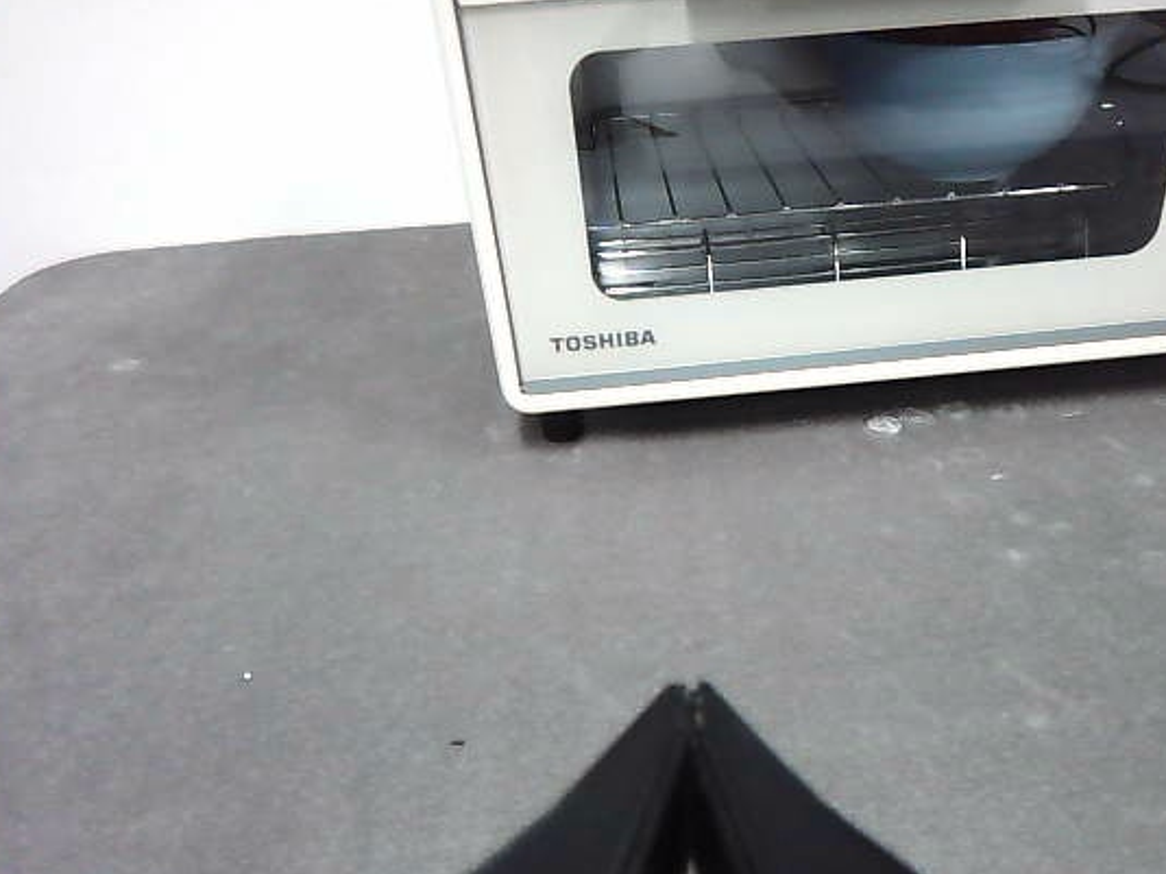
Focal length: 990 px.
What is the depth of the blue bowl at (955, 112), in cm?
36.3
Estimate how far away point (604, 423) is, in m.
0.45
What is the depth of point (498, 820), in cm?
26.3
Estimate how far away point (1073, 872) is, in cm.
24.1
